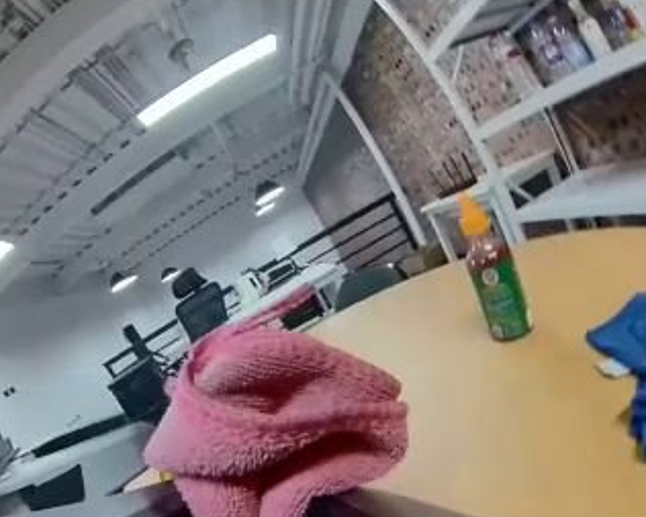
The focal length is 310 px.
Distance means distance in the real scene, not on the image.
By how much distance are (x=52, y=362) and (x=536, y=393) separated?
5.702m

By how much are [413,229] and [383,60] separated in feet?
5.909

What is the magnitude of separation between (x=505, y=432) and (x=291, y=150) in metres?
5.626

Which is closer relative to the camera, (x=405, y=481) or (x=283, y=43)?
(x=405, y=481)

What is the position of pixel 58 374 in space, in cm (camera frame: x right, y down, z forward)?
(-415.7, 170.0, 351.5)

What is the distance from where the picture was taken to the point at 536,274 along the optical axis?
1.560 ft

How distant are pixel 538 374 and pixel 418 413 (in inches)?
5.17

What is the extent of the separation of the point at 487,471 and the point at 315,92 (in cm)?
446.2

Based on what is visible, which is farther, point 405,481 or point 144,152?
point 144,152

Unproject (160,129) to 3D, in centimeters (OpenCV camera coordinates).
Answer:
(-167.5, -146.8, 303.0)

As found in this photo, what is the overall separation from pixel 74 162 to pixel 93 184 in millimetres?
384

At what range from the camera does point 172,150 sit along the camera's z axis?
348.2cm

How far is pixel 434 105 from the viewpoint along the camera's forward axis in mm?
2483

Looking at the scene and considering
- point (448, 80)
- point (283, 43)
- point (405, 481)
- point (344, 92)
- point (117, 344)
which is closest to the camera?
point (405, 481)

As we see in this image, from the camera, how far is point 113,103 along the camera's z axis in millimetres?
2363

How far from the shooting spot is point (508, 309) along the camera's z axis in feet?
1.121

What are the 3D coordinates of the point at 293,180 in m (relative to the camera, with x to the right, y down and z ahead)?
(-0.492, -1.367, 5.476)

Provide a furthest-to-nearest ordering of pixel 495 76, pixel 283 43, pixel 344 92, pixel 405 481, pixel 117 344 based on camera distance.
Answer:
1. pixel 117 344
2. pixel 344 92
3. pixel 283 43
4. pixel 495 76
5. pixel 405 481

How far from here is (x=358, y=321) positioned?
0.715m

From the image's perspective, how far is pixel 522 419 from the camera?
0.764 ft

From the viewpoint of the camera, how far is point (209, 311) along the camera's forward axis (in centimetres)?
221.4

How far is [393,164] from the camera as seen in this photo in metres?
3.607

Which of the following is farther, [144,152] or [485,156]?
[144,152]
